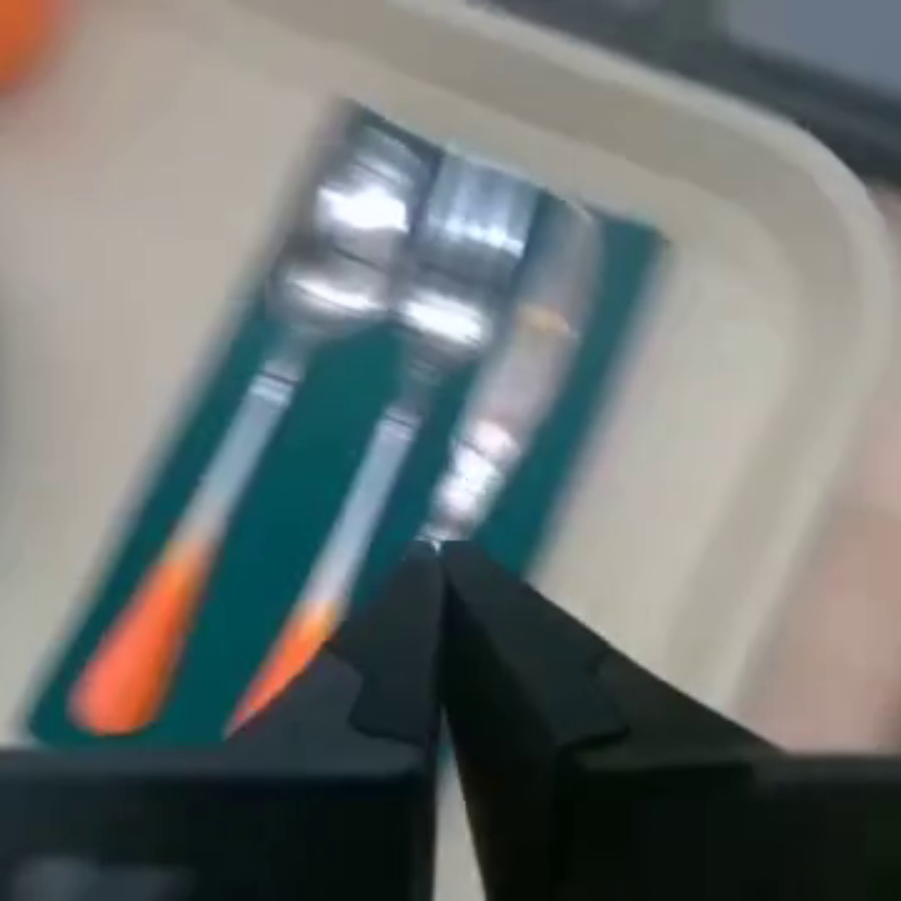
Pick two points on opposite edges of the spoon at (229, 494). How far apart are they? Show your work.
True size ~ 19.8 cm
Edge pixels: (111, 732), (404, 146)
Size in the image = sqrt((404 - 111)**2 + (732 - 146)**2) = 655 px
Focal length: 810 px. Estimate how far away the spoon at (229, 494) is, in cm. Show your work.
Depth = focal length * true size / size in the image = 810 * 19.8 / 655 = 24.5 cm
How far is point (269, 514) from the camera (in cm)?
23.6
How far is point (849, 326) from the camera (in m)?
0.213
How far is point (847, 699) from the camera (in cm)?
19.8
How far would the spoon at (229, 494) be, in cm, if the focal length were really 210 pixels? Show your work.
Depth = focal length * true size / size in the image = 210 * 19.8 / 655 = 6.3 cm
